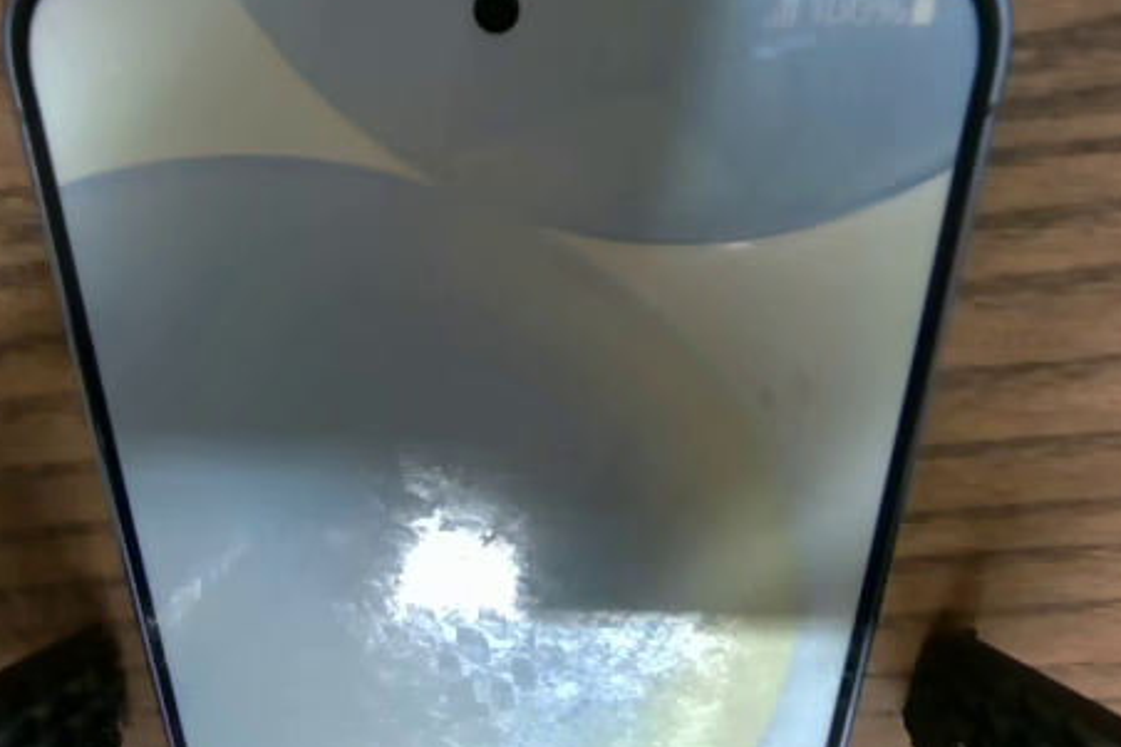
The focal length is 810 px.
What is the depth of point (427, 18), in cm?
6.6
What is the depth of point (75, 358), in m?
0.079
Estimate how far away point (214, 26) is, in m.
0.067
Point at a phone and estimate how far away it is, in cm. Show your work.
Position in the image: (507, 212)
Edge pixels: (85, 394), (921, 394)
Span in the image = 921 - 85 = 836 px
Real span ≈ 8.3 cm
Depth = focal length · real span / span in the image = 810 · 8.3 / 836 = 8.0 cm
